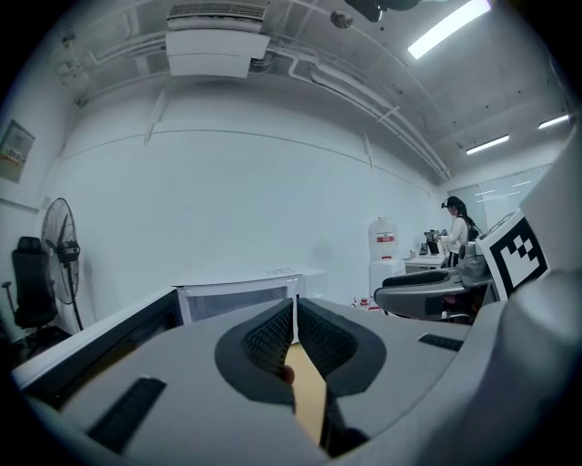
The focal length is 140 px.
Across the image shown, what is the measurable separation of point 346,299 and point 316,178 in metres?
1.242

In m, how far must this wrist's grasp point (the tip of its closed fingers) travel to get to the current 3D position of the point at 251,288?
0.264

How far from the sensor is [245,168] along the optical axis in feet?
3.360

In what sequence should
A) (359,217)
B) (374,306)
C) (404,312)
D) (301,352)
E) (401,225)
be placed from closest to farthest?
1. (404,312)
2. (301,352)
3. (374,306)
4. (359,217)
5. (401,225)

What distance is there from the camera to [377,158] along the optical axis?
1763 millimetres

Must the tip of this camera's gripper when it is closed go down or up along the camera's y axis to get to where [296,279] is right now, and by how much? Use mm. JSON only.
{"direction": "down", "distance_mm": 85}

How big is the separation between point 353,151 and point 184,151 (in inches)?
72.90

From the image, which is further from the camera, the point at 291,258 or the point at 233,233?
the point at 291,258

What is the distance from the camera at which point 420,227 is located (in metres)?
2.133

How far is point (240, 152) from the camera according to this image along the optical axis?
101.8 cm

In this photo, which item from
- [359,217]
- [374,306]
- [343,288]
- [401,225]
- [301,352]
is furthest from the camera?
[401,225]

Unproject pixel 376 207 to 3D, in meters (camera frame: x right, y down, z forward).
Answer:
(1.086, -0.327, 1.587)

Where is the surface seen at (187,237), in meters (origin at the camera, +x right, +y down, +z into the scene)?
(-0.729, 0.032, 0.825)

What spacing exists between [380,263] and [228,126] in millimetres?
2011

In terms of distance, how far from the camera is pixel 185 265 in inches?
31.47

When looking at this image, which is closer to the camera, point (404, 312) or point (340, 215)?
point (404, 312)

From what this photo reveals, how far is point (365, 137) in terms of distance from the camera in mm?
1716

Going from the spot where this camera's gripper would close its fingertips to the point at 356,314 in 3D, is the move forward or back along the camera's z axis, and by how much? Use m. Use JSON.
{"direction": "back", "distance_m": 0.035}

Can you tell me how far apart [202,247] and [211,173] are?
55.9 cm

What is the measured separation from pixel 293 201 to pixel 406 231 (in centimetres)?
196.6

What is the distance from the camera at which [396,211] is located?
1.771 m

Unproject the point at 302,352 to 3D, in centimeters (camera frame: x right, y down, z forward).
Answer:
(3.1, 36.9, 34.2)

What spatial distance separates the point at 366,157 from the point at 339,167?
64.0cm

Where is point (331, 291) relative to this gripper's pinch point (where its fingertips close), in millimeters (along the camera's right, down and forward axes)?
(359, 501, 1091)

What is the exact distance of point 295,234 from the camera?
1124mm

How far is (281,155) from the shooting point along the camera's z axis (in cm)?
115.6

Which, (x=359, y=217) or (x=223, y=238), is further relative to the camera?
(x=359, y=217)
